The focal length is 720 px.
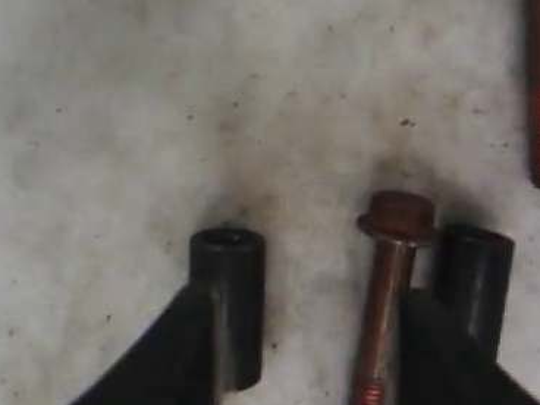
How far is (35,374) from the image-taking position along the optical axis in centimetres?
17.6

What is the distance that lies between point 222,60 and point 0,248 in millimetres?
66

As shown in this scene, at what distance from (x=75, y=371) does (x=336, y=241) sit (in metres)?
0.069

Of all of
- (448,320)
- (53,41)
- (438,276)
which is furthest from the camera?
(438,276)

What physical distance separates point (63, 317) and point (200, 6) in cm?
7.9

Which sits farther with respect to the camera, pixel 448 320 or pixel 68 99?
pixel 68 99

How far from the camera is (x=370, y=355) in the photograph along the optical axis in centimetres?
18.1

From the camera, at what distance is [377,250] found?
0.176m

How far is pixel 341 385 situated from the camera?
0.191m

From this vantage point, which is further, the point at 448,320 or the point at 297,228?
the point at 297,228

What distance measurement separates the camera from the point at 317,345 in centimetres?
18.7

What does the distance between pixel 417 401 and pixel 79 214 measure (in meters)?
0.091

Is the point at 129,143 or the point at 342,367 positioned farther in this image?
the point at 342,367

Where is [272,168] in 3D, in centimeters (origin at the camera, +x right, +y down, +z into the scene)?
(0.1, -0.8, 17.6)

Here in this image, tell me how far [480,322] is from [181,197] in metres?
0.078

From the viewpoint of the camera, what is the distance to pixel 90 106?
0.166 metres

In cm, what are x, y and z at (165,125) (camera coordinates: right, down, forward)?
(-2.5, -1.8, 16.9)

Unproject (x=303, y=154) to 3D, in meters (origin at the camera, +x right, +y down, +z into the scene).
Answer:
(0.008, -0.012, 0.177)

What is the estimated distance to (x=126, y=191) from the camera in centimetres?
17.1

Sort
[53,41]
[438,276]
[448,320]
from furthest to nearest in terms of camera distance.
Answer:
[438,276] → [53,41] → [448,320]

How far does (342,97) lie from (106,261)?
6.9 centimetres

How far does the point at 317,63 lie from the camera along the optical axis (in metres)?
0.173

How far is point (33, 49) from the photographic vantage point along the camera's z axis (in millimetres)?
161
